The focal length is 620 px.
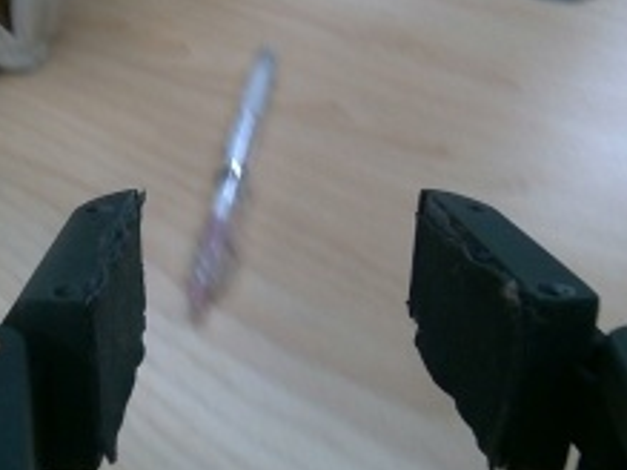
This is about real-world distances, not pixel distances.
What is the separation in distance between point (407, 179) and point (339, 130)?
1.49 inches

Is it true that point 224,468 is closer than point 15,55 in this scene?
Yes

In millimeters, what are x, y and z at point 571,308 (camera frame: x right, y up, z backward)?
(28, -8, -73)

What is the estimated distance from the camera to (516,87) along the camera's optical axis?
0.295 metres

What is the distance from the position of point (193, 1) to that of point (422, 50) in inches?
4.92

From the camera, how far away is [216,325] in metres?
0.209

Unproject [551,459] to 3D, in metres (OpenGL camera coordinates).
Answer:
(0.028, -0.027, -0.081)

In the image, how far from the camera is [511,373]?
76mm

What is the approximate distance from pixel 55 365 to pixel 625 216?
0.770ft

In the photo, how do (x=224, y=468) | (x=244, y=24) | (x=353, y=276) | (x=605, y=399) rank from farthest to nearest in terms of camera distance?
1. (x=244, y=24)
2. (x=353, y=276)
3. (x=224, y=468)
4. (x=605, y=399)

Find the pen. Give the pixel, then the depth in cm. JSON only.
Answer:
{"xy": [233, 179], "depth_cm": 24.9}

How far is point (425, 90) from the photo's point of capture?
29.1cm

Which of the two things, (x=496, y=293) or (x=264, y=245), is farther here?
(x=264, y=245)

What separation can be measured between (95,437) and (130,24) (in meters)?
0.284

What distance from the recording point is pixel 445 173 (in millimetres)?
260

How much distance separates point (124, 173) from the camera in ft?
0.815

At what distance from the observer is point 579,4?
34.1 cm

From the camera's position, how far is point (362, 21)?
0.322m
